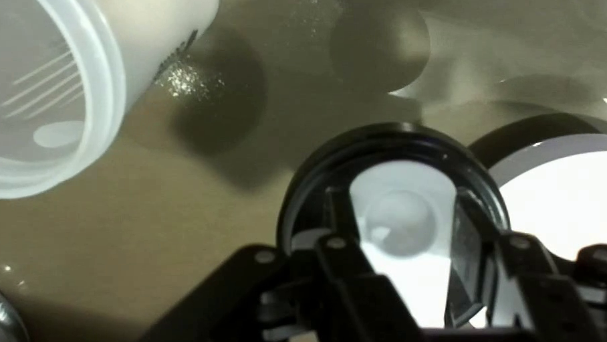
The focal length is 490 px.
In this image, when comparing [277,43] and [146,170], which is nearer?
[277,43]

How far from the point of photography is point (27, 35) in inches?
9.23

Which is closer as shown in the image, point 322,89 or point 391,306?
point 391,306

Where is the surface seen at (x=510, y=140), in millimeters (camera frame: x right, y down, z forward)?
(146, -21, 344)

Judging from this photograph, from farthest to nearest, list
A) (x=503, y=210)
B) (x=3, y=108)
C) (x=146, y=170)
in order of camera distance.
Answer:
1. (x=146, y=170)
2. (x=3, y=108)
3. (x=503, y=210)

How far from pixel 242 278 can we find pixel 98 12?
102 millimetres

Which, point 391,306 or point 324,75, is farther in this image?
point 324,75

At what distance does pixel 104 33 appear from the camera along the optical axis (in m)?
0.159

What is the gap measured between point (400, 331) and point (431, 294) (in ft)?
0.297

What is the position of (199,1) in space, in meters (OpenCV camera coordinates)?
(-0.057, -0.094, 0.274)

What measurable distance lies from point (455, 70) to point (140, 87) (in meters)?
0.211

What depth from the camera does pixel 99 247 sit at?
438 millimetres

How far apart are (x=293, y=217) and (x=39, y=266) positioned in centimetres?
36.2

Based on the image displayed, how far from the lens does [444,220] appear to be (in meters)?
0.170

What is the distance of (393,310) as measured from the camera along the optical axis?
93mm

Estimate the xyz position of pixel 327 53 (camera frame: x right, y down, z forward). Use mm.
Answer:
(16, -79, 329)

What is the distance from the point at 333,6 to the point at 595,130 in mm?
198

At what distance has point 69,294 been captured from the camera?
1.542 ft

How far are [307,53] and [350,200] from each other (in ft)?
0.642

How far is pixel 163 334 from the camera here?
0.093 m

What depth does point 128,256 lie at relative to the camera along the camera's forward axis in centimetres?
43.9

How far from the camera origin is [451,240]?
16.7 centimetres

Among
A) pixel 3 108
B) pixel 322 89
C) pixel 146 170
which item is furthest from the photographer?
pixel 146 170
